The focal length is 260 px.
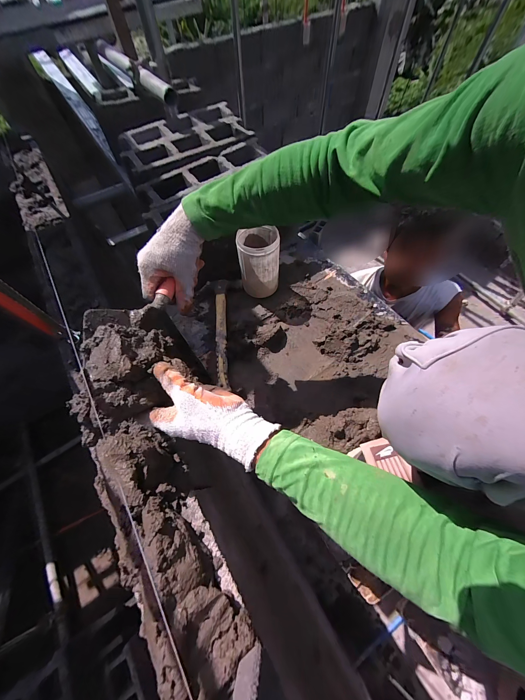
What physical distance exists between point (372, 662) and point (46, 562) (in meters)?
1.950

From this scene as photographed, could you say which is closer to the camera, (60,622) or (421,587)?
(421,587)

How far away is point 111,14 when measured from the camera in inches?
33.22

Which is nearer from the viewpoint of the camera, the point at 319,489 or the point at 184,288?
the point at 319,489

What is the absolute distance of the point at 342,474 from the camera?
27.0cm

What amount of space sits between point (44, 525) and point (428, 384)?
2388mm

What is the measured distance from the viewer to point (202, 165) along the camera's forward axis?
725 mm

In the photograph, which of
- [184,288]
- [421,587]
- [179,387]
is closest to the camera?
[421,587]

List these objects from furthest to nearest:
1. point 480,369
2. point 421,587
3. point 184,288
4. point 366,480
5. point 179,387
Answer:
1. point 184,288
2. point 179,387
3. point 366,480
4. point 421,587
5. point 480,369

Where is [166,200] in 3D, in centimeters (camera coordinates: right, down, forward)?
(-24.9, -38.5, 66.0)

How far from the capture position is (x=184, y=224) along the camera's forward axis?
354mm

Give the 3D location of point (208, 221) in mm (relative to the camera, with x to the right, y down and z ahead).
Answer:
(-74, -178, 353)

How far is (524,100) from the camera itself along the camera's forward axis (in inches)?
6.23

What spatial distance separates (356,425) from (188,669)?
0.421 metres

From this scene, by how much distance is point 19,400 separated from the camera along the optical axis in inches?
69.45

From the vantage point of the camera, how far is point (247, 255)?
60.1 centimetres

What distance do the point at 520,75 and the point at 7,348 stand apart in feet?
7.258

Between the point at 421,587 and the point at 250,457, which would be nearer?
the point at 421,587

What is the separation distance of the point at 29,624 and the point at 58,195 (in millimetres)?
2048

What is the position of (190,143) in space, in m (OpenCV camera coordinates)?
(-0.213, -0.615, 0.760)

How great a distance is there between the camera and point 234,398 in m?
0.338

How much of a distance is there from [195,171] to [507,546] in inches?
36.13

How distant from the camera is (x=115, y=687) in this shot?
1.071m
